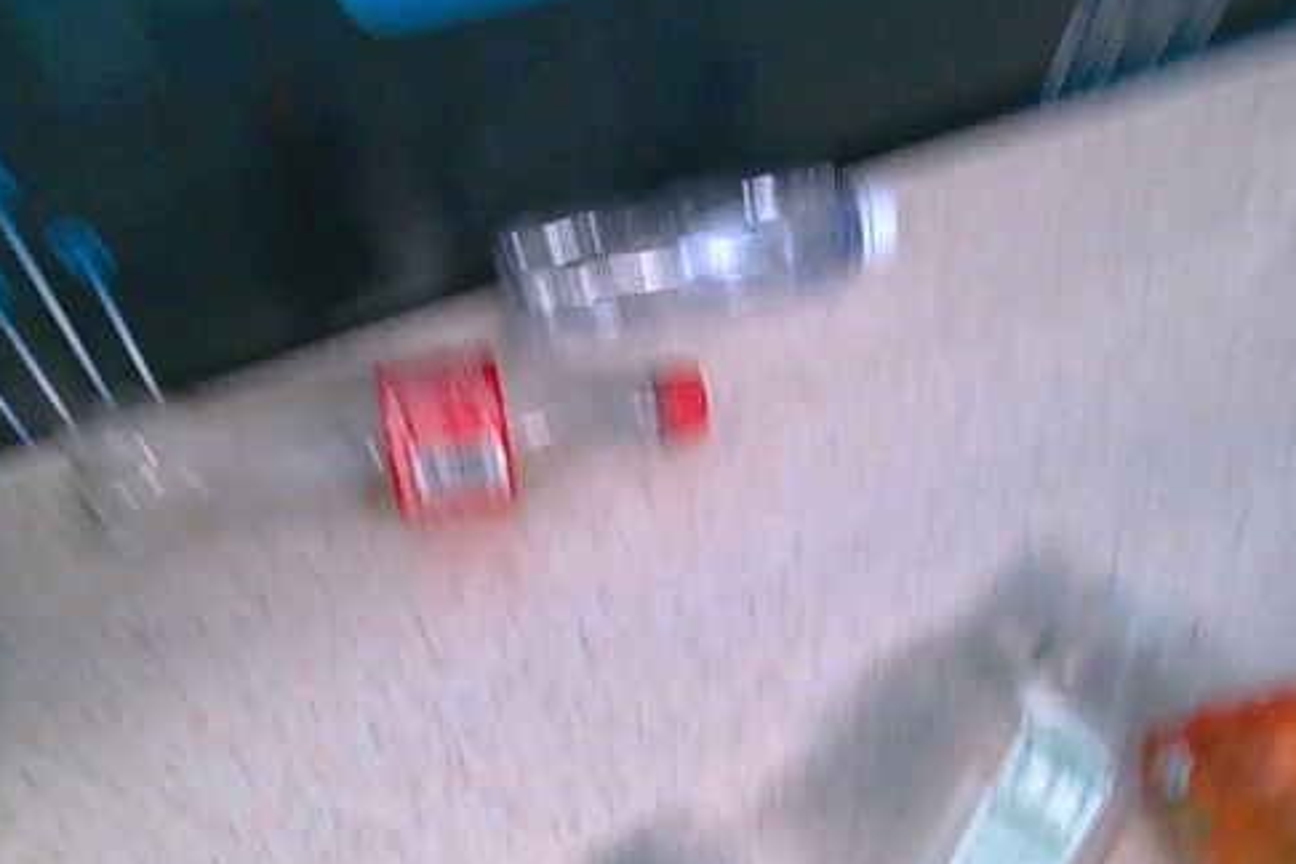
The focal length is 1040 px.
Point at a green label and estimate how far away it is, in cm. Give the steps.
Pixel: (1049, 798)
Endpoints: (976, 812), (1071, 860)
Span in the image = sqrt((1071 - 976)**2 + (860 - 812)**2) = 106 px
True span ~ 3.1 cm
Distance = focal length * true span / span in the image = 1040 * 3.1 / 106 = 30.4 cm
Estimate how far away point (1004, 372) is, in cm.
48.0
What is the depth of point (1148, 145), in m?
0.564
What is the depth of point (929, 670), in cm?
40.2
